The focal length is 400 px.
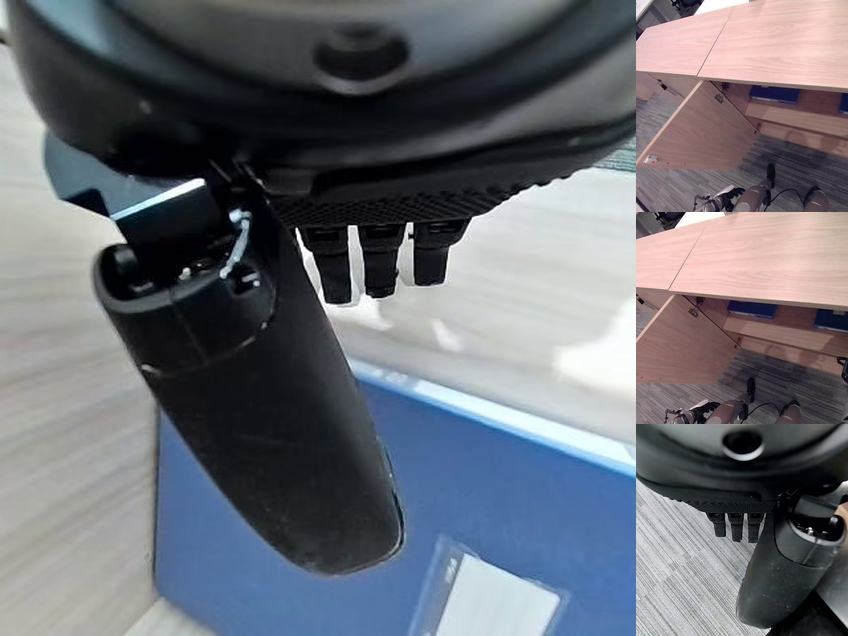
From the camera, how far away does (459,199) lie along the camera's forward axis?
7.8 cm

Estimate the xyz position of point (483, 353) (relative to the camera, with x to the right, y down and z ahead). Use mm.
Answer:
(99, 21, 238)

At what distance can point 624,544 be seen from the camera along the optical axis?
0.625 feet

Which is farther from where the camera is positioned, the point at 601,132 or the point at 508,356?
the point at 508,356

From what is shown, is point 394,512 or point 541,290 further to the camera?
point 541,290

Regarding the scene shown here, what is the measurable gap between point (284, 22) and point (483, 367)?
0.230m

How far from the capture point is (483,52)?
46mm

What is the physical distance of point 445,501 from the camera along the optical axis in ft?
0.737

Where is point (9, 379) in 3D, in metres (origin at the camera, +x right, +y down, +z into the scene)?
(-0.166, 0.033, 0.221)

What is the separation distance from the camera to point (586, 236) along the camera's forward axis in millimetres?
205

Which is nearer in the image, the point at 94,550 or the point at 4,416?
the point at 4,416

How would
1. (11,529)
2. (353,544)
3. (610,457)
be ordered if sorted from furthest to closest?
(11,529), (610,457), (353,544)

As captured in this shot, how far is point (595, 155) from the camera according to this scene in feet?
0.206

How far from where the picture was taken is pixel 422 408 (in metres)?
0.219

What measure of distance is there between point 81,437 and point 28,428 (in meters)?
0.038

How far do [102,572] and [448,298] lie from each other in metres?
0.327

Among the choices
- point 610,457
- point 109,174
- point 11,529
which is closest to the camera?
point 109,174

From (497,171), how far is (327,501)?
0.068 metres

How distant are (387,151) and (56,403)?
0.267m

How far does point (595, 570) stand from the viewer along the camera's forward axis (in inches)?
7.79

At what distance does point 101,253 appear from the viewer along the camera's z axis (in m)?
0.063

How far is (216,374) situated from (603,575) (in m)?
0.245

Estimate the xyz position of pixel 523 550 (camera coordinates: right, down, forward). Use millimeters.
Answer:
(112, 127, 212)
